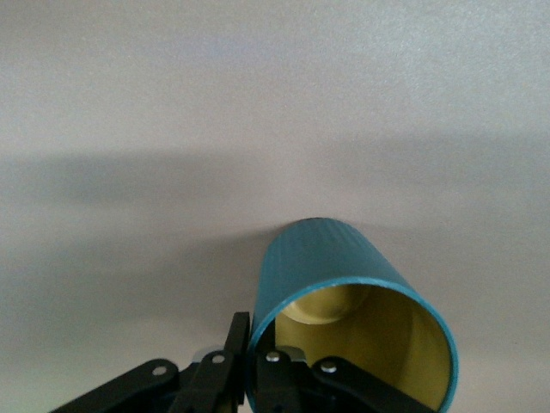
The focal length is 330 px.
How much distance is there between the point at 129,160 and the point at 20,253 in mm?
104

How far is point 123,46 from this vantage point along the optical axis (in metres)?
0.183

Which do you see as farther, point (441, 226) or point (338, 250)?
point (441, 226)

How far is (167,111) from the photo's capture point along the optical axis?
0.630 feet

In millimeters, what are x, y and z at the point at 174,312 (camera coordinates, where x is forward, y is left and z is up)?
(231, 71, -73)

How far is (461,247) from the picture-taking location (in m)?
0.213

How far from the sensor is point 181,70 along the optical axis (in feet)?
0.610

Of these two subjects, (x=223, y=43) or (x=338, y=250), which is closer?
(x=338, y=250)

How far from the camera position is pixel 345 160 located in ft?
0.652

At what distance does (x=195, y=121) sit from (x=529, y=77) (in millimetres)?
189

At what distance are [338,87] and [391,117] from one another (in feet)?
0.117

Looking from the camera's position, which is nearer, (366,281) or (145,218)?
(366,281)

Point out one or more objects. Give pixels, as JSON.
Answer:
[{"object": "cup", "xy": [352, 318]}]

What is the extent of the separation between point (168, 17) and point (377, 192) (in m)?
0.155

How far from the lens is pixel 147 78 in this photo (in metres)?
0.187

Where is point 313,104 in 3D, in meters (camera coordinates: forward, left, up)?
(0.188, -0.020, 0.059)

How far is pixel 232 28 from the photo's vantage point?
179 millimetres

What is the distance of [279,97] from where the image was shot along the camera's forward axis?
0.615ft
